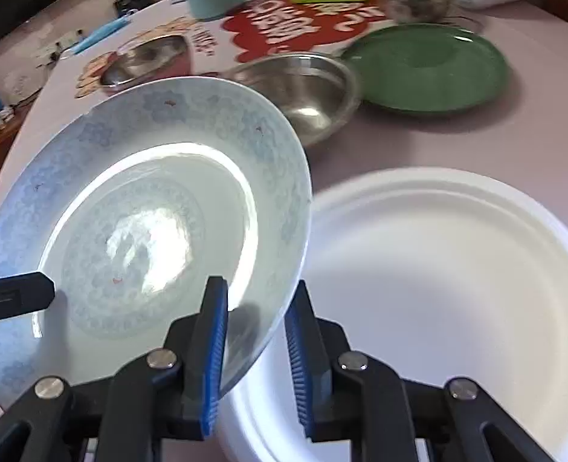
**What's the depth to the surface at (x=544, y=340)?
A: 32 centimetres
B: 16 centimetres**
B: 16 centimetres

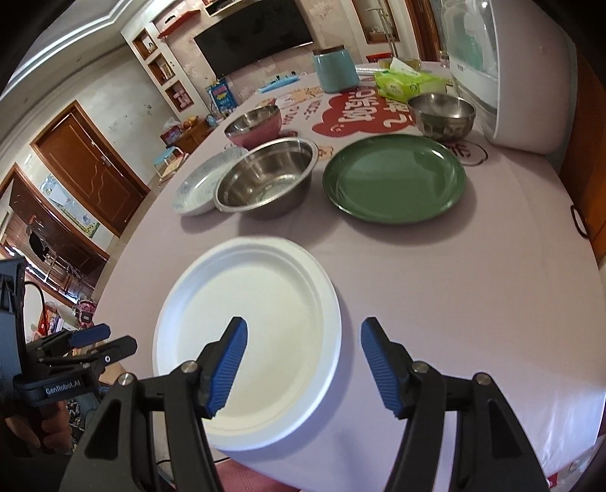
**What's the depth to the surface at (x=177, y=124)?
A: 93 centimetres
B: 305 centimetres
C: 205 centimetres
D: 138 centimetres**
C: 205 centimetres

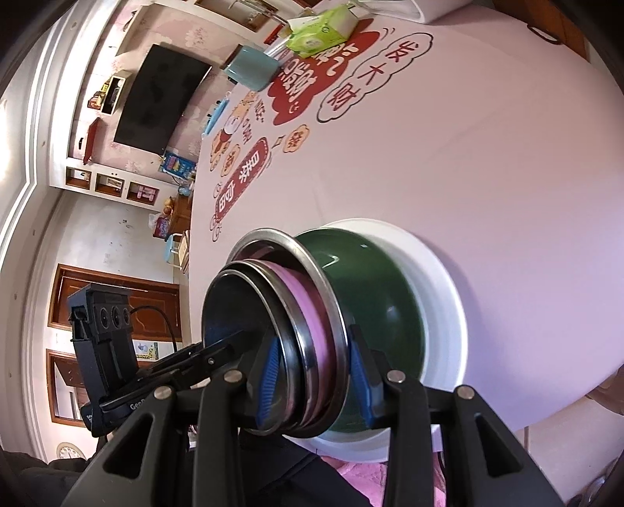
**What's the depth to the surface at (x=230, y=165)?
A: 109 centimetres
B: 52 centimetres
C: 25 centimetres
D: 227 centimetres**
B: 52 centimetres

